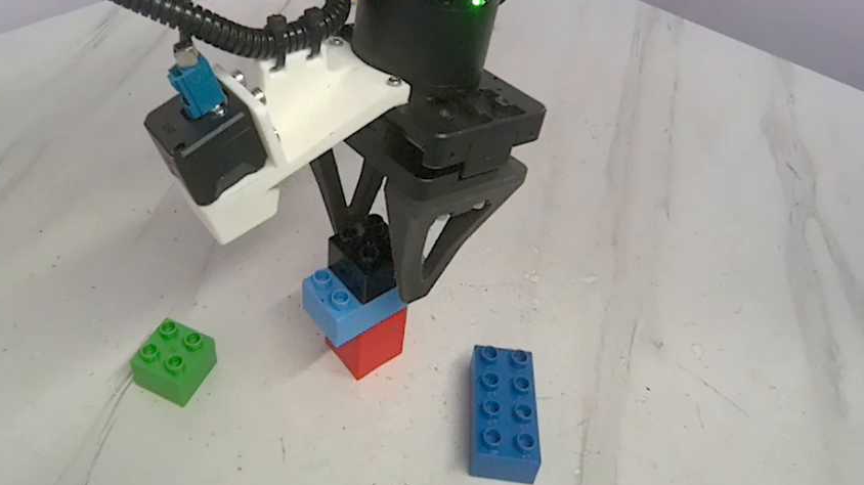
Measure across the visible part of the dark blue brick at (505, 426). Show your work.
True size ≈ 6.7 cm
Opposite edges: (505, 481), (507, 348)
Size in the image = √((507 − 505)² + (481 − 348)²) = 133 px
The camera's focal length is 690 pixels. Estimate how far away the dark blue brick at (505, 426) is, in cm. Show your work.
Distance = focal length × true size / size in the image = 690 × 6.7 / 133 = 34.8 cm
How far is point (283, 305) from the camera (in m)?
0.42
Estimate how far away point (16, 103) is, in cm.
54.9
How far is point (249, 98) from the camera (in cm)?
25.4
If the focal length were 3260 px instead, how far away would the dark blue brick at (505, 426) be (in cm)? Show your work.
Distance = focal length × true size / size in the image = 3260 × 6.7 / 133 = 164.2 cm
